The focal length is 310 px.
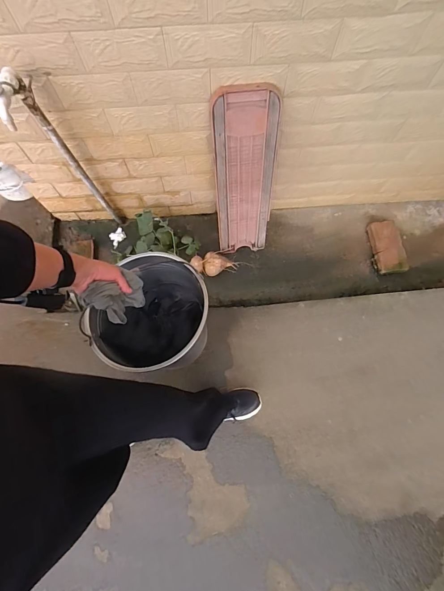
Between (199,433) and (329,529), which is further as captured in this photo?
(329,529)

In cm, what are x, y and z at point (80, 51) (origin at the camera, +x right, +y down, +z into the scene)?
(-32.1, -55.3, 71.3)

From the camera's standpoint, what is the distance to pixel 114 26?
672mm

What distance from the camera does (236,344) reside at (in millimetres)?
1224

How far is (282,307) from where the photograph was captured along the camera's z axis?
1245mm

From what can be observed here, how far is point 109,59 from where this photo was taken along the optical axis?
734 millimetres

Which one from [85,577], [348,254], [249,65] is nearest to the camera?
[249,65]

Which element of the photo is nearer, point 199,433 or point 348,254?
point 199,433

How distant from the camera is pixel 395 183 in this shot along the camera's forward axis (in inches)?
50.52

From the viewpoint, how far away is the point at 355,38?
0.729 m

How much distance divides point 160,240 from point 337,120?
74.4 cm

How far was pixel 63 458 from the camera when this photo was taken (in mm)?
534

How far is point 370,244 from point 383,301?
26.3cm

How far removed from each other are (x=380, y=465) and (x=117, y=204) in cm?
139.4

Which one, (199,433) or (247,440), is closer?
(199,433)

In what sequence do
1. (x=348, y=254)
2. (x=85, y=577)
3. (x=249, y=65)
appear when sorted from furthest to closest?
(x=348, y=254)
(x=85, y=577)
(x=249, y=65)

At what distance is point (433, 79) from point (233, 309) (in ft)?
3.006

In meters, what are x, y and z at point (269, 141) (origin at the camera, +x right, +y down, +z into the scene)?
(0.145, -0.468, 0.956)

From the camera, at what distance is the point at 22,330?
1.229 meters

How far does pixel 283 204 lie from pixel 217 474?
3.580 feet

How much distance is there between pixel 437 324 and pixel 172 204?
3.807ft

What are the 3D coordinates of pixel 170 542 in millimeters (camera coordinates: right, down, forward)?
(-166, 799, 1019)

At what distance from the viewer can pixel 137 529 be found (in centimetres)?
103.1
